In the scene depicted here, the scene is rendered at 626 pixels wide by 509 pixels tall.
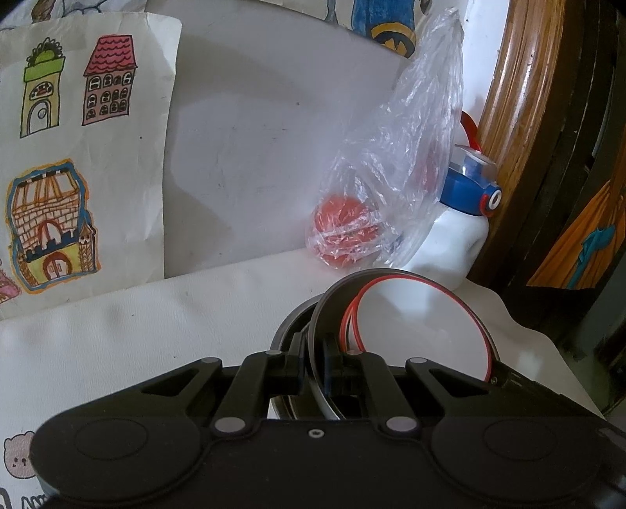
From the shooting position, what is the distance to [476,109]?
30.0 cm

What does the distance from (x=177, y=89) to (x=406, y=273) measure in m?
0.206

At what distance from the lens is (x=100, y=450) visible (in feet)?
0.132

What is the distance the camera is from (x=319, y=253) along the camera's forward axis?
0.297 metres

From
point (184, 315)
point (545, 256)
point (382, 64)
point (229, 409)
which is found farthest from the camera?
point (545, 256)

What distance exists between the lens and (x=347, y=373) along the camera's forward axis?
9.9 centimetres

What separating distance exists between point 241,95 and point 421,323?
21.3cm

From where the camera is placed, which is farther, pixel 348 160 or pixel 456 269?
pixel 456 269

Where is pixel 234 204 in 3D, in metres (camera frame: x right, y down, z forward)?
(-0.074, -0.059, 0.256)

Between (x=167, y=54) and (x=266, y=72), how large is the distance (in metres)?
0.084

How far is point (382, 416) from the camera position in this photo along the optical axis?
6.2 centimetres

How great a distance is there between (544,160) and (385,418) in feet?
1.600

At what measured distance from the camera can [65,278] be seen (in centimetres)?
17.7

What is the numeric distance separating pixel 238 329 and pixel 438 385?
0.573 feet

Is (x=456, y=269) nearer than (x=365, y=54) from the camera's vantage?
No

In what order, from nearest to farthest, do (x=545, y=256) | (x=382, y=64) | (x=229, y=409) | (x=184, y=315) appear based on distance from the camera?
1. (x=229, y=409)
2. (x=184, y=315)
3. (x=382, y=64)
4. (x=545, y=256)

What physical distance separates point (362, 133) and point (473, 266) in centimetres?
24.6

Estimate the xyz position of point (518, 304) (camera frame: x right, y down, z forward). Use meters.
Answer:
(0.527, 0.091, 0.627)

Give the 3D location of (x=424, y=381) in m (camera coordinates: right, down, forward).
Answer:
(0.032, 0.033, 0.078)

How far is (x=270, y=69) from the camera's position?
0.195 metres

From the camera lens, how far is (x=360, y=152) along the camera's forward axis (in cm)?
24.3

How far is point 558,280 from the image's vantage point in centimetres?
61.9

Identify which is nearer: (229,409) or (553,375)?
(229,409)
